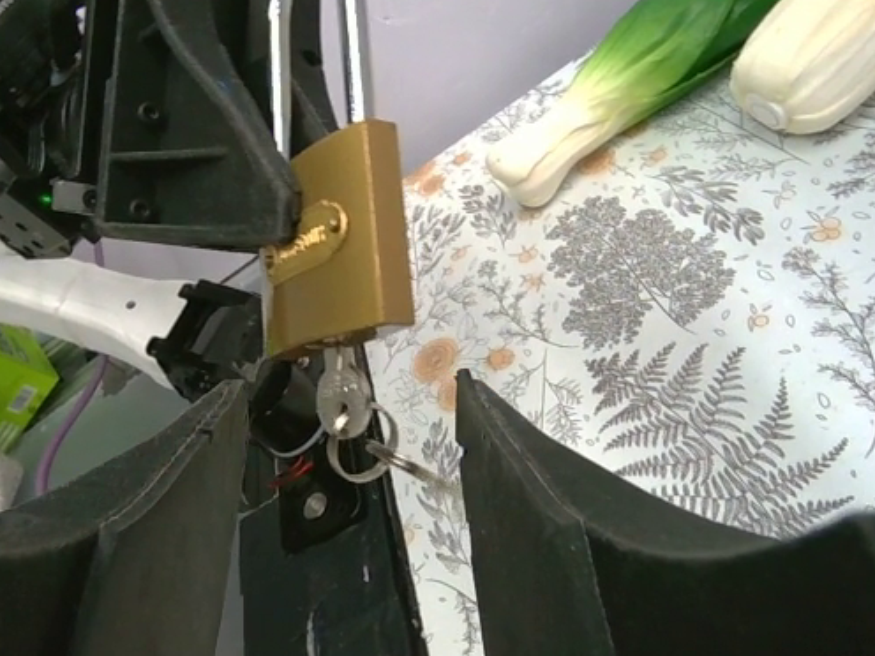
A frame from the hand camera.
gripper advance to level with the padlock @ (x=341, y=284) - 0.7 inches
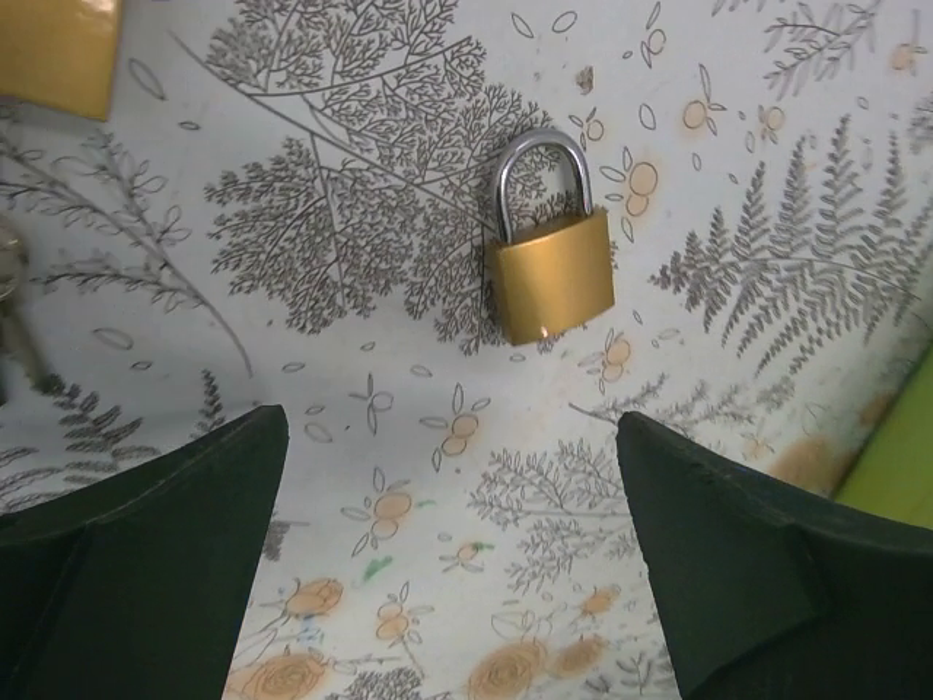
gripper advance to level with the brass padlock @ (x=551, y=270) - 1.6 inches
